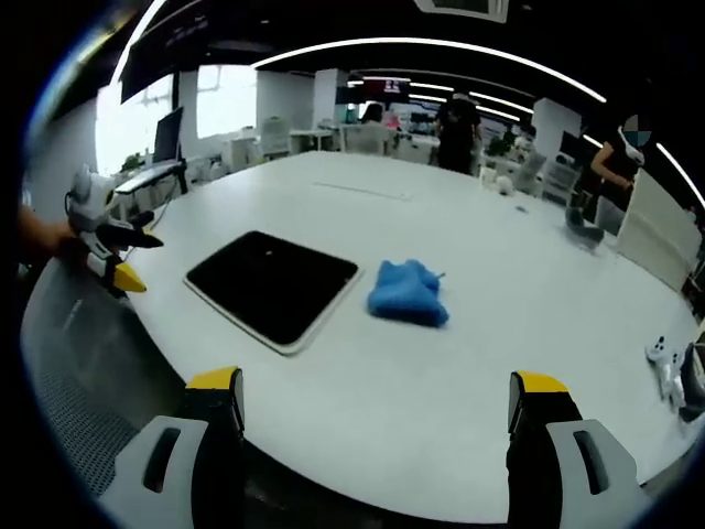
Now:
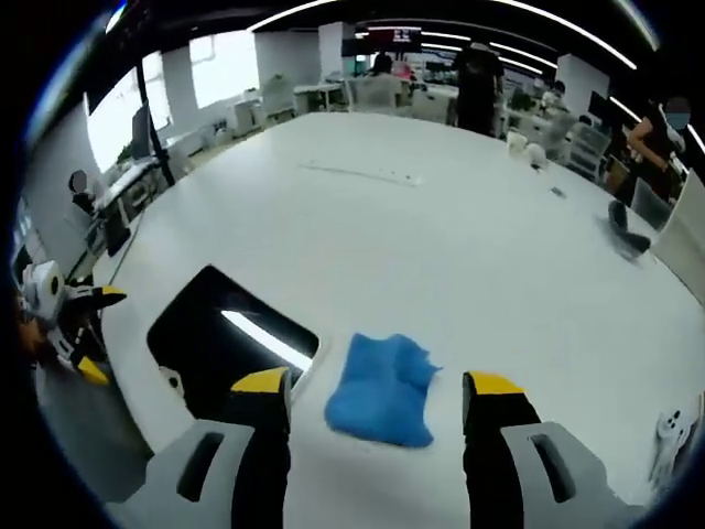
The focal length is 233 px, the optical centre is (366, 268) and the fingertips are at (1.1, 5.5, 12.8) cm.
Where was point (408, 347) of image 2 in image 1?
[420, 267]
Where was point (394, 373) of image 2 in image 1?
[415, 275]
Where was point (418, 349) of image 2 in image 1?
[426, 270]
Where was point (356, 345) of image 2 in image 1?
[385, 266]
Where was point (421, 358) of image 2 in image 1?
[429, 274]
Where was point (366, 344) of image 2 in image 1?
[391, 265]
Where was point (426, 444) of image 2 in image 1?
[446, 317]
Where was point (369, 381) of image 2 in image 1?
[397, 284]
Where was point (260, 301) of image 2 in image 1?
[305, 248]
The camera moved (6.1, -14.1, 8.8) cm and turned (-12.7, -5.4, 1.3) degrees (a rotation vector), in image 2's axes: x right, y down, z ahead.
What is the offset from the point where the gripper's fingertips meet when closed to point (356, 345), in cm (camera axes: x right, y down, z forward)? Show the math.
Match in image 1: (385, 266)
Lens distortion: small
With the camera's turn undone = (385, 266) rotated by (12.7, 5.4, -1.3) degrees = (408, 212)
Parallax in y = 212 - 345 = -133 px
Pixels from centre = 212 - 268 = -56 px
Depth = (focal length · move down - pixels from centre · move ahead) / parallax = (233 · (-14.1) - (-56) · 8.8) / (-133) = (-3285.3 - (-492.8)) / (-133) = -2792.5 / (-133) = 21.0 cm
Right of the camera ≈ -1.0 cm
Down from the camera ≈ 7.3 cm
Offset = (right, down, depth) - fingertips = (-1.0, 7.3, 21.0) - (1.1, 5.5, 12.8) = (-2.1, 1.8, 8.2) cm
Between the fingers? no
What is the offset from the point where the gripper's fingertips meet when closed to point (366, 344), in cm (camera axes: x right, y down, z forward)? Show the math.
Match in image 1: (391, 265)
Lens distortion: small
With the camera's turn undone = (391, 265) rotated by (12.7, 5.4, -1.3) degrees = (414, 211)
Parallax in y = 211 - 344 = -133 px
Pixels from centre = 211 - 268 = -57 px
Depth = (focal length · move down - pixels from centre · move ahead) / parallax = (233 · (-14.1) - (-57) · 8.8) / (-133) = (-3285.3 - (-501.6)) / (-133) = -2783.7 / (-133) = 20.9 cm
Right of the camera ≈ -0.1 cm
Down from the camera ≈ 7.1 cm
Offset = (right, down, depth) - fingertips = (-0.1, 7.1, 20.9) - (1.1, 5.5, 12.8) = (-1.2, 1.6, 8.1) cm
Between the fingers? no
